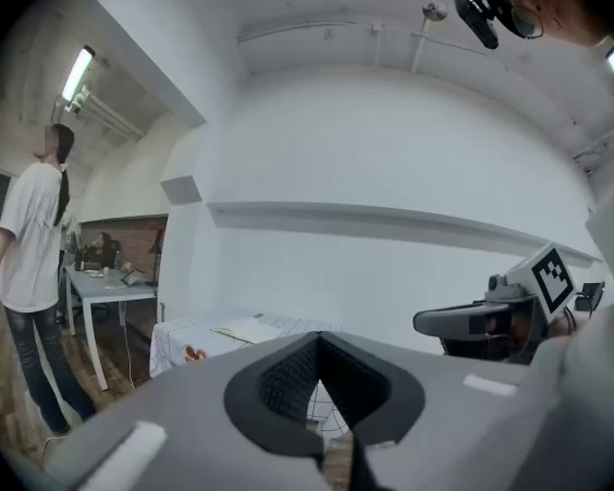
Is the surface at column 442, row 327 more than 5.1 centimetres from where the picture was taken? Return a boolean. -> True
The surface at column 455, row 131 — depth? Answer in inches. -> 34.2 inches
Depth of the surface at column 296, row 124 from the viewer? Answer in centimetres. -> 111.1 centimetres
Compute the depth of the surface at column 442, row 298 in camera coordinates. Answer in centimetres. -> 86.3 centimetres
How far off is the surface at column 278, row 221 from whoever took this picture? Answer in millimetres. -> 1170 millimetres
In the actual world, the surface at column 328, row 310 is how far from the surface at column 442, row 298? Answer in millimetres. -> 790 millimetres
